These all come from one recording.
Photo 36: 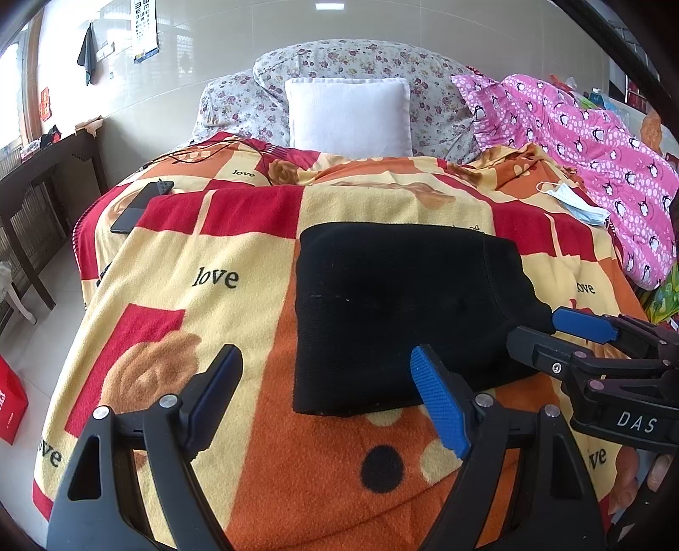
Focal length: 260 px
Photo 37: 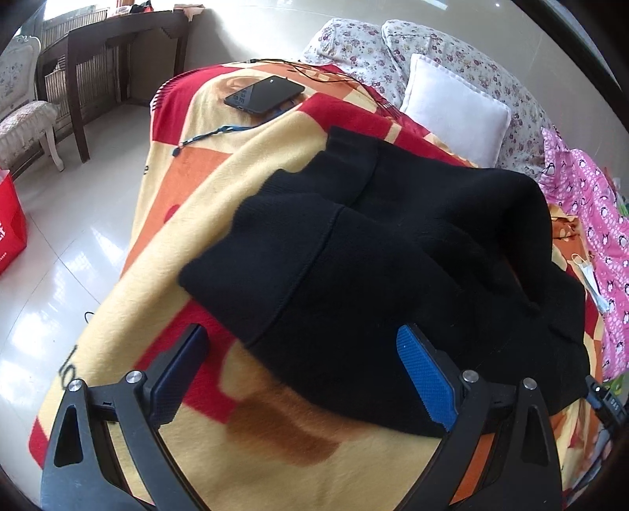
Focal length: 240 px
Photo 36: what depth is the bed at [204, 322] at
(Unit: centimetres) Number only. 21.3
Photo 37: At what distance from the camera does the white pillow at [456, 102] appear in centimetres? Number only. 51.5
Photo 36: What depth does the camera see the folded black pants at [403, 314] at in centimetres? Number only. 16.9
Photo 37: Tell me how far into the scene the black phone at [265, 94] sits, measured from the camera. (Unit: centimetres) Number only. 33.3
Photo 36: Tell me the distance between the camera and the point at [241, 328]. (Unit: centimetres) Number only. 20.9
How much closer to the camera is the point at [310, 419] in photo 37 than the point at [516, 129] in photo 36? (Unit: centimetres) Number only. 59.0
